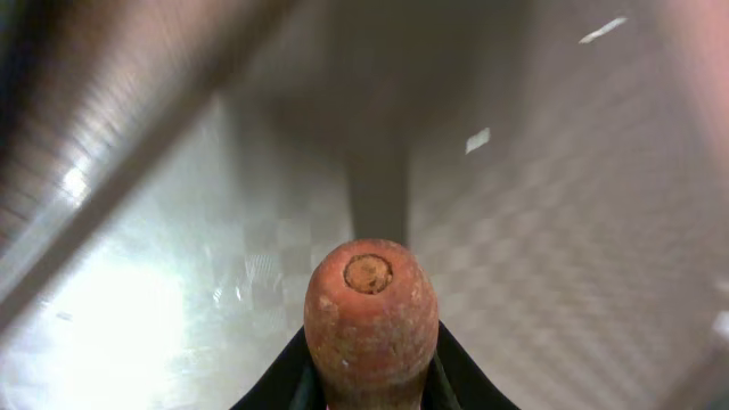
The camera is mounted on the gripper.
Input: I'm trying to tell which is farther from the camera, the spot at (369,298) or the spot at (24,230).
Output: The spot at (24,230)
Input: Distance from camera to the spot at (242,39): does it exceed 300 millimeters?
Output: No
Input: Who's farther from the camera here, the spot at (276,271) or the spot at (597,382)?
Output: The spot at (597,382)
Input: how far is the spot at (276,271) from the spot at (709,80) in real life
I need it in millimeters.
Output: 252 millimeters
